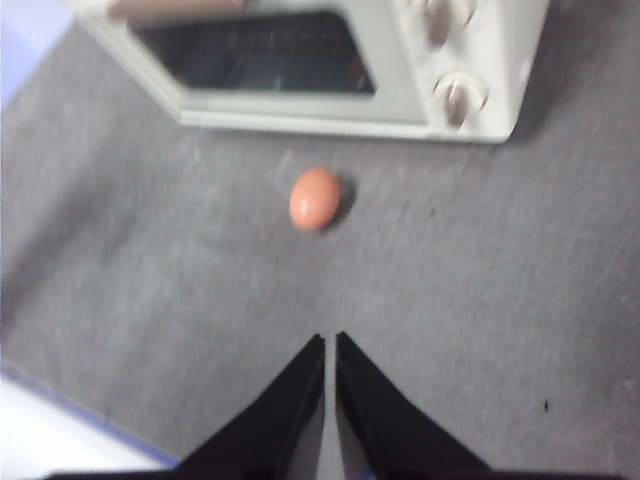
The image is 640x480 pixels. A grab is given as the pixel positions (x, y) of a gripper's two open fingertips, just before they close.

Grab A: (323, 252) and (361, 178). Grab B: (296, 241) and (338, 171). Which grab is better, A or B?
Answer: B

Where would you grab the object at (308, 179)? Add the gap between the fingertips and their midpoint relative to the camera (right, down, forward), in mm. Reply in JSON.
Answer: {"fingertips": [[297, 237], [344, 177]], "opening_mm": 71, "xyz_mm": [-6, -28, 406]}

